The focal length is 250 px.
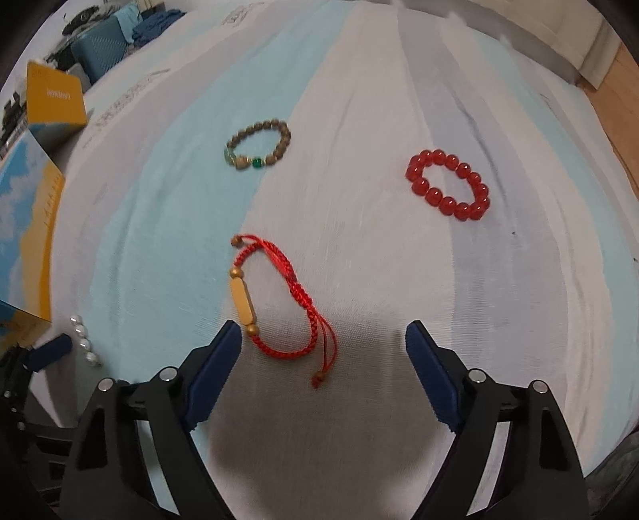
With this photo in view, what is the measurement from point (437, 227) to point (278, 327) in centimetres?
13.4

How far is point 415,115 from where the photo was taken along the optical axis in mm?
234

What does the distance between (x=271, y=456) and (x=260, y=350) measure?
0.228 ft

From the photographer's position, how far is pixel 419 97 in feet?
0.85

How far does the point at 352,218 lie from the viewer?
0.17 metres

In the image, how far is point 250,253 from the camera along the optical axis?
0.15 m

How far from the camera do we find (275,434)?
11.7 centimetres

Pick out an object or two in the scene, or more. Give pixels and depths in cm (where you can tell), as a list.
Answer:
- striped cloth [359,119]: 22.1 cm
- brown bead bracelet [260,145]
- red cord bracelet [279,300]

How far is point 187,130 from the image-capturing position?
0.691 feet

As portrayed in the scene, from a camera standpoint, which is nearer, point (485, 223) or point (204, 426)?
point (204, 426)

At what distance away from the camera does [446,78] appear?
307mm

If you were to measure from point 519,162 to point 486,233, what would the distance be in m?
0.16

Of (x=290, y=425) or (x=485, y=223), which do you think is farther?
(x=485, y=223)

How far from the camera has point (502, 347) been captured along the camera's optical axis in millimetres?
139

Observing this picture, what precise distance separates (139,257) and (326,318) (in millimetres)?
152

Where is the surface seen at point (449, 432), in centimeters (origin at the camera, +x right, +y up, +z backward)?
(8.1, -11.3, -11.9)

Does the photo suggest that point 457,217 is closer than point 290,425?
No

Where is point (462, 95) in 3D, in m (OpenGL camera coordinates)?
(0.219, 0.267, -0.284)
